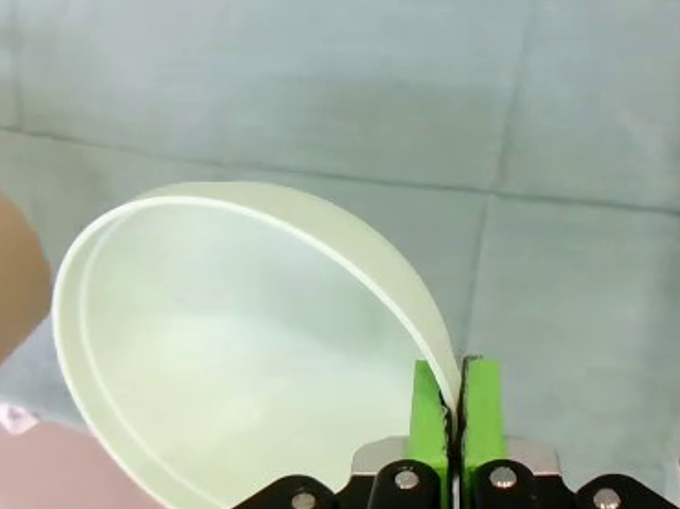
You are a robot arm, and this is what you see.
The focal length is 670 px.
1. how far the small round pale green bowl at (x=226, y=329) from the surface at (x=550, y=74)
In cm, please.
approximately 13.8 cm
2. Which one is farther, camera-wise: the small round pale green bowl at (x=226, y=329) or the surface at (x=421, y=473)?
the small round pale green bowl at (x=226, y=329)
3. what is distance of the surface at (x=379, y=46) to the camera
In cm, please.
approximately 23.1 cm
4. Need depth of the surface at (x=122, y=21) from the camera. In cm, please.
approximately 25.6 cm
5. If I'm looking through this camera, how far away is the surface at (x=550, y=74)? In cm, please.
approximately 21.8 cm
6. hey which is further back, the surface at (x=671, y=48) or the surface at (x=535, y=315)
the surface at (x=535, y=315)
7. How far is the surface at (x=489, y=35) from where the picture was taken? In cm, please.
approximately 21.9 cm
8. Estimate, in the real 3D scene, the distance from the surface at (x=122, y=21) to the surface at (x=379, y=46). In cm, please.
approximately 11.1 cm
